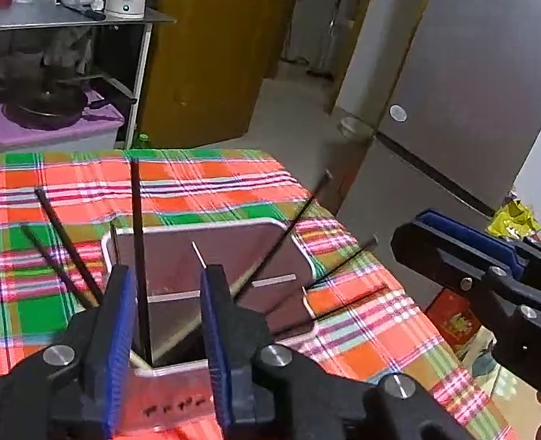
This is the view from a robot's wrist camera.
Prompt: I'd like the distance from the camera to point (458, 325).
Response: ~1.422m

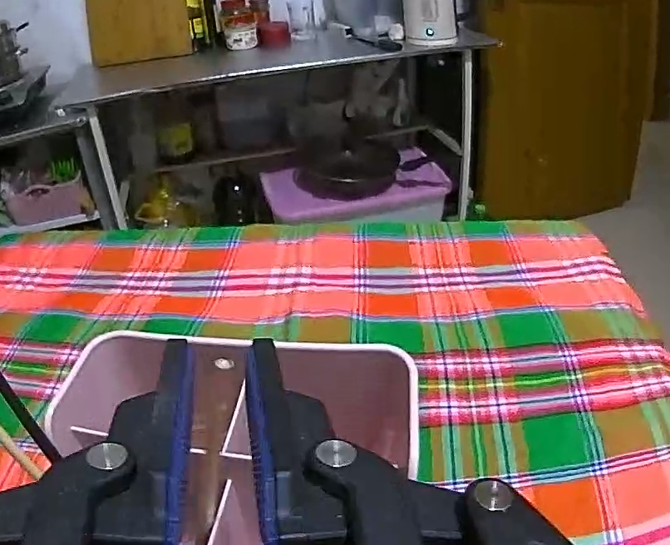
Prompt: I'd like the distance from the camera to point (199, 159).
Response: ~1.553m

